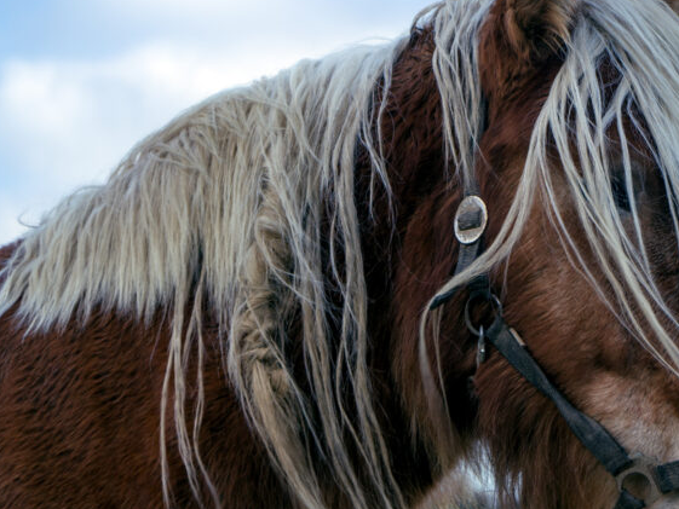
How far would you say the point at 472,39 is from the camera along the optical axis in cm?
277

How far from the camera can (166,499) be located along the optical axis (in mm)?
2459

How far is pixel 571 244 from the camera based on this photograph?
232 cm

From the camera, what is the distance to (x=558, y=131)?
7.95 feet

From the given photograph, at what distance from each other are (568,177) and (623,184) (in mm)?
138

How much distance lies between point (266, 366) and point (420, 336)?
0.40 metres

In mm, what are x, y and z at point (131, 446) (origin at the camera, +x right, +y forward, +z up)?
(-516, 2573, -481)

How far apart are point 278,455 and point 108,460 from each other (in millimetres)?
427

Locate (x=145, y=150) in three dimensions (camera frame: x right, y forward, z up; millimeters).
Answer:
(-578, 3095, 313)

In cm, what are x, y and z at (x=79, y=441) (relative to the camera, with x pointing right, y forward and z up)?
(-65, 259, -47)

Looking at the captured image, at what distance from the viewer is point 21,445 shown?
2606 mm

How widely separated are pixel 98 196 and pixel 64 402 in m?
0.69

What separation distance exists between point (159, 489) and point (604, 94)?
1490 mm

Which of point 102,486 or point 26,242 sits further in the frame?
point 26,242

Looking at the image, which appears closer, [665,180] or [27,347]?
[665,180]

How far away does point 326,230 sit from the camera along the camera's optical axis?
2.74 metres

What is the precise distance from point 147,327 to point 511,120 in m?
1.10

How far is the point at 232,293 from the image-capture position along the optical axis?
105 inches

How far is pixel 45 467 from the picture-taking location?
2570 millimetres

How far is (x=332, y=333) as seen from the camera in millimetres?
2679
